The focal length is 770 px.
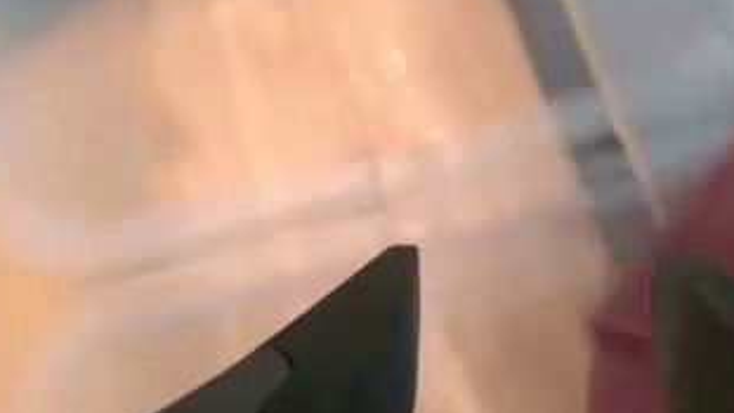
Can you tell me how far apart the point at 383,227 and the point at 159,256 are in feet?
0.347

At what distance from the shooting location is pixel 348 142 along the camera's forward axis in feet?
1.296

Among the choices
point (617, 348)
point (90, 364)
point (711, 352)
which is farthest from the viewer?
point (90, 364)

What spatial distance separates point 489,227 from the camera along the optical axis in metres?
0.385

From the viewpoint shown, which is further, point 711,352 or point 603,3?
point 603,3

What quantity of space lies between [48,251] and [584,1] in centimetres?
30.6

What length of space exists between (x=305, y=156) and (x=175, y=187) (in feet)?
0.208

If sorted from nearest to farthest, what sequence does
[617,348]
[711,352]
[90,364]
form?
[711,352]
[617,348]
[90,364]

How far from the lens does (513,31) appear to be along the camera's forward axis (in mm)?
418

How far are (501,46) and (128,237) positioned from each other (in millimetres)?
215

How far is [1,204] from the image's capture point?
0.377 meters

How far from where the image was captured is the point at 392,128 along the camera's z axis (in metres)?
0.398

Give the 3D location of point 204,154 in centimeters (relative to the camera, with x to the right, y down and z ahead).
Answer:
(-7.9, -2.6, 39.0)

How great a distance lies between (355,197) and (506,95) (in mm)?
99

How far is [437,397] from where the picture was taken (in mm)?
360

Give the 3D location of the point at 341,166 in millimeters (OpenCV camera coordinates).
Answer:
(-12, -21, 391)

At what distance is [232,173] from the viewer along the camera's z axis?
0.387 m

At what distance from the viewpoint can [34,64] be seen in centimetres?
39.9

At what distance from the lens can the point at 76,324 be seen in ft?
1.190

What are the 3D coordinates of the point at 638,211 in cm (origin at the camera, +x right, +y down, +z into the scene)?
(14.4, 0.3, 39.2)

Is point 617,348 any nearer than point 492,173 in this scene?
Yes

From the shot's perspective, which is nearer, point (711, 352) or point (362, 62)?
point (711, 352)

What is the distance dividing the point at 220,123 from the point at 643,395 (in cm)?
24.5
